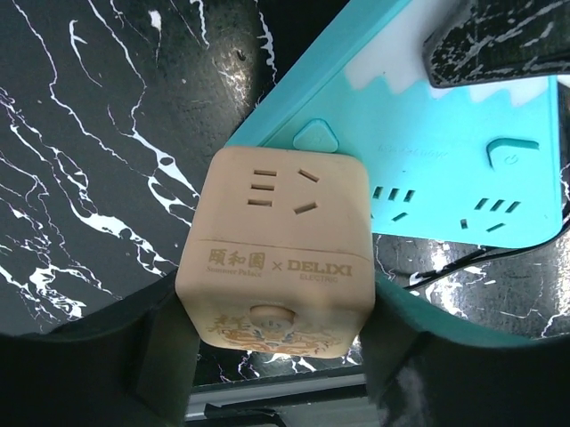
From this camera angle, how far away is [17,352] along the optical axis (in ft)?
0.135

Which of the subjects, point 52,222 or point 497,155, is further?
point 52,222

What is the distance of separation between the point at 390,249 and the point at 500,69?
0.430 feet

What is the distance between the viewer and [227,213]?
10.5 centimetres

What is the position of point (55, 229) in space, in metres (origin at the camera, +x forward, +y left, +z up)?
(0.216, 0.145, -0.008)

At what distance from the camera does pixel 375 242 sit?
7.88 inches

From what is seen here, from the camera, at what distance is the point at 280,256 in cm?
9.8

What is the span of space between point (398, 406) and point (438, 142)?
85 millimetres

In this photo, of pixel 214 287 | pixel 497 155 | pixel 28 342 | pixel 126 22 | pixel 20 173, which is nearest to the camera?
pixel 28 342

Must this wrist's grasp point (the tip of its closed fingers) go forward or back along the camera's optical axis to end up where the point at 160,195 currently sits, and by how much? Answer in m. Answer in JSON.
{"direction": "forward", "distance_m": 0.045}

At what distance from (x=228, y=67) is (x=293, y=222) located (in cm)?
8.8

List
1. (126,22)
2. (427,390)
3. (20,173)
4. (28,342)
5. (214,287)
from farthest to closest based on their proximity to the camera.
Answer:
(20,173)
(126,22)
(214,287)
(427,390)
(28,342)

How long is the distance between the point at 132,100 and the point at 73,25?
0.036 meters

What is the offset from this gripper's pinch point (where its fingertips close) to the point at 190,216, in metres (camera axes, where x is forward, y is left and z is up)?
(0.052, 0.054, 0.019)

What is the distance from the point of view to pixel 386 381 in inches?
3.77

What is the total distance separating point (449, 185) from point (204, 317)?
0.102 m

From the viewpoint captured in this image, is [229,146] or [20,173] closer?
[229,146]

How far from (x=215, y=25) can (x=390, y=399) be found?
150 mm

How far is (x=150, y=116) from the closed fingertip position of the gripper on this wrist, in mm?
96

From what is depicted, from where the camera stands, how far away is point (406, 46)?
9.6cm

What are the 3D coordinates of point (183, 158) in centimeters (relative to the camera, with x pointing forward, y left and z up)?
(18.0, 5.4, 3.0)

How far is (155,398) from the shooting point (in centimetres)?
7.9

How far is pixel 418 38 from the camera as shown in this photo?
0.094 metres

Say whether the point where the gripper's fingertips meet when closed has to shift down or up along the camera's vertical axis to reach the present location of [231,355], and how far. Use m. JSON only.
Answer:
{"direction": "down", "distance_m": 0.091}

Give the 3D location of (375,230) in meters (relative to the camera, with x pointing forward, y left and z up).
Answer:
(0.157, -0.040, -0.006)

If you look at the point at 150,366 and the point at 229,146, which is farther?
the point at 229,146

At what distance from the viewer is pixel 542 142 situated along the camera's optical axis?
0.116 m
